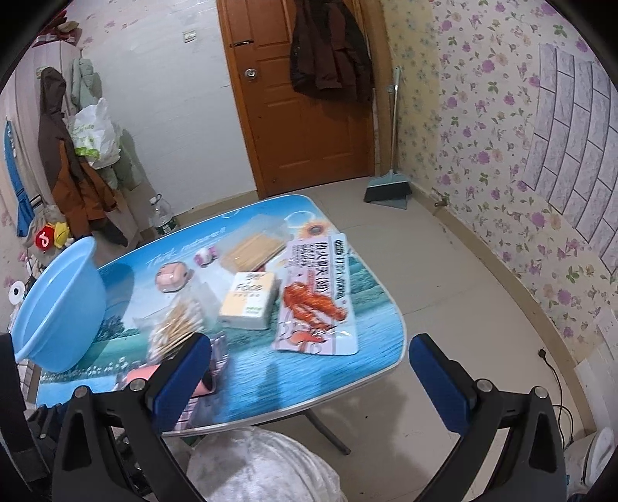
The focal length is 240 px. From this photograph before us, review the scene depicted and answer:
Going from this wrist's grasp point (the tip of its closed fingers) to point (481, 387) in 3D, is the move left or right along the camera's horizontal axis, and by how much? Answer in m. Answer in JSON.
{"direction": "right", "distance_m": 0.058}

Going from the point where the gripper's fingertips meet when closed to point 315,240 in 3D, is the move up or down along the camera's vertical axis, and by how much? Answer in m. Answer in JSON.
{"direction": "up", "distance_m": 0.067}

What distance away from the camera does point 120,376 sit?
0.604ft

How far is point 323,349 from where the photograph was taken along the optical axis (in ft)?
0.626

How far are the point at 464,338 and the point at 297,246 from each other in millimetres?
786

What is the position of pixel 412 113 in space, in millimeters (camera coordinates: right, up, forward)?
(618, 910, 1111)

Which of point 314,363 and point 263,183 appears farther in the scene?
point 263,183

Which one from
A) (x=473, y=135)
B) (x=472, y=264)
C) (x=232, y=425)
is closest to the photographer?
(x=232, y=425)

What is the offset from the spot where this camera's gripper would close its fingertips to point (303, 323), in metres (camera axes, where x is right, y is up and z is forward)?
(-0.007, -0.016, 0.080)

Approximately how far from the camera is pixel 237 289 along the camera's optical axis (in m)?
0.237

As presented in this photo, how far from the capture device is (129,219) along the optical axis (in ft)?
4.404

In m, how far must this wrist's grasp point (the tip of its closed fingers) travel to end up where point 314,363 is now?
0.076

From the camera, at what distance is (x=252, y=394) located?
0.565 ft

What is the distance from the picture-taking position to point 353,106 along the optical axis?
1337 mm

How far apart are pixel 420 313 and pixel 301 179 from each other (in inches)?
48.80

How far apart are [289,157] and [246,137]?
331 mm

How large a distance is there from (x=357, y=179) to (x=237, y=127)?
3.146 ft

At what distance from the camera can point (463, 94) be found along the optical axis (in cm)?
68.6

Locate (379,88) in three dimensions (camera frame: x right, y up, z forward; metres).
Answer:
(0.445, 1.129, 1.156)

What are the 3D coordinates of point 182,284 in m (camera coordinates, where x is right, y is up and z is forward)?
(-0.165, -0.025, 0.276)

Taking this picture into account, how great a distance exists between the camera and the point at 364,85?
1117mm

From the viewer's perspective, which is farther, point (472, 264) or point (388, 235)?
point (388, 235)

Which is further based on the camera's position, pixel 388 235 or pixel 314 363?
pixel 388 235

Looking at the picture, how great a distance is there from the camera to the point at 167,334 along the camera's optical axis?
0.673 feet

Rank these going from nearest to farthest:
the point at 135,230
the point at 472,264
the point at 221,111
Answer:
the point at 472,264
the point at 221,111
the point at 135,230

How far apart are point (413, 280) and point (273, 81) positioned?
1384 millimetres
